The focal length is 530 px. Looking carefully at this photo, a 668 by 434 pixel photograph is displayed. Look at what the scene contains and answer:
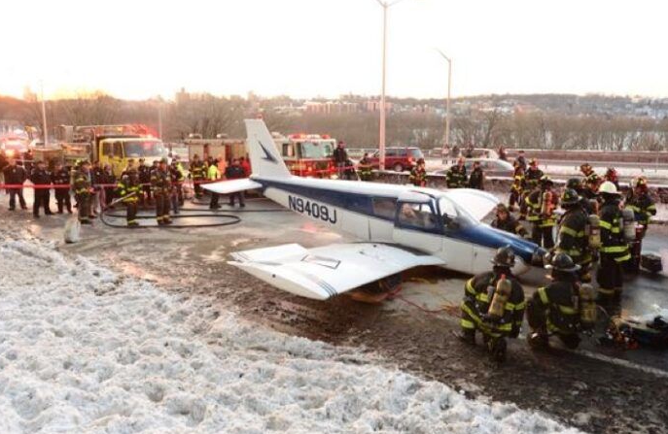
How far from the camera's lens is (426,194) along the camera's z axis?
10.5 m

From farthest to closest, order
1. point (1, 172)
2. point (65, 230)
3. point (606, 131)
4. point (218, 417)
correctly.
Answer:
point (606, 131) → point (1, 172) → point (65, 230) → point (218, 417)

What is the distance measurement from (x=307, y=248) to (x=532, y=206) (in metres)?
5.61

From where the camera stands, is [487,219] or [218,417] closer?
[218,417]

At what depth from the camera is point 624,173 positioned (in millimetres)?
31628

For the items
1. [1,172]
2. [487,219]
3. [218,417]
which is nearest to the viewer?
[218,417]

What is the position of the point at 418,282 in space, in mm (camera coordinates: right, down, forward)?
(1698, 1306, 10761)

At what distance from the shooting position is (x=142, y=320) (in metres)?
8.28

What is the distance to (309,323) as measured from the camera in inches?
337

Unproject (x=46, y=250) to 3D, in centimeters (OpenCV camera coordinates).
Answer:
(-703, 83, 1303)

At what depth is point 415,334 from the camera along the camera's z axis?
8.13 metres

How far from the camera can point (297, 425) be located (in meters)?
5.40

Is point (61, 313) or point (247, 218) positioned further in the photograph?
point (247, 218)

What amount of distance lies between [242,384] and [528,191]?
11.6m

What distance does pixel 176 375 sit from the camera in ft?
21.5

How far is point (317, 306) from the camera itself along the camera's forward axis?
9.44 m

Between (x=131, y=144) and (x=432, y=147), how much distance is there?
201 feet

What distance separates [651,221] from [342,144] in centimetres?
1283

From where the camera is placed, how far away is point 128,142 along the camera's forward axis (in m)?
22.7

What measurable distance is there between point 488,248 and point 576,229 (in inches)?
58.4

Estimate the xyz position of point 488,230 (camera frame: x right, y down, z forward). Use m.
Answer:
(2.83, 0.25, 9.81)

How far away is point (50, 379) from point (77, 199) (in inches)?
469

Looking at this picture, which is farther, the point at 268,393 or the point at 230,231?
the point at 230,231
